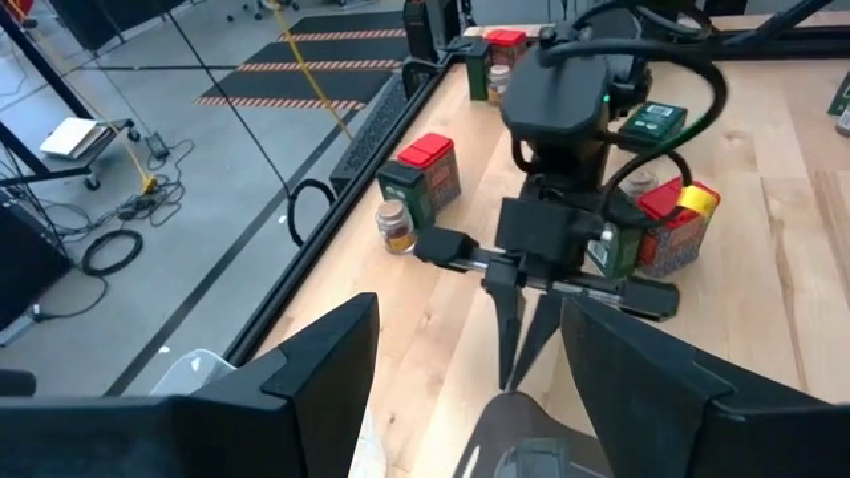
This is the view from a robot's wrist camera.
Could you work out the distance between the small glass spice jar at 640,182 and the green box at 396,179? ~10.5 inches
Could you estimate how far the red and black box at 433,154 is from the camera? ~20.3 inches
